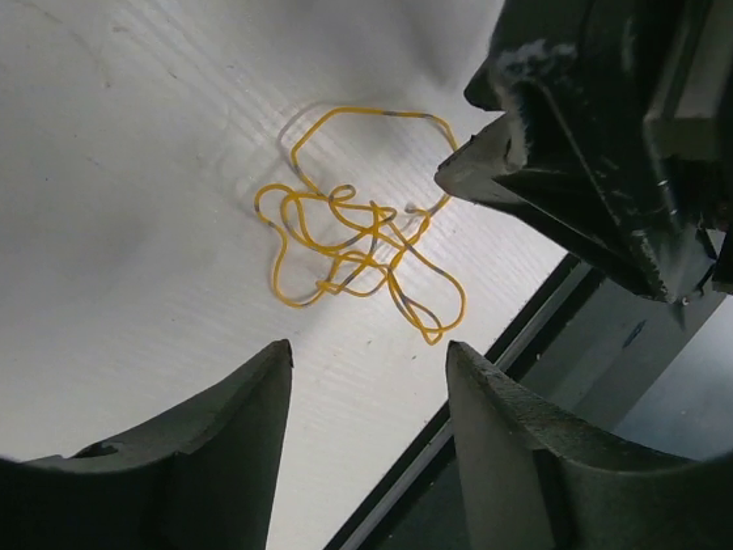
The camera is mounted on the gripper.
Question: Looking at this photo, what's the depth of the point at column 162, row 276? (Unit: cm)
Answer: 17.0

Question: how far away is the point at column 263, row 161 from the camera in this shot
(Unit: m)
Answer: 0.170

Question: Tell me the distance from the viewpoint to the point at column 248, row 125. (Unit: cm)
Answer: 16.2

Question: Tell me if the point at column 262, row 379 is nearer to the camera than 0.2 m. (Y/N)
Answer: Y

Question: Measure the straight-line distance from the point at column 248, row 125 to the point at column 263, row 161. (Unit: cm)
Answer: 1.3

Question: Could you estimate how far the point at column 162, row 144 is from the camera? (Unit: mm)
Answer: 153

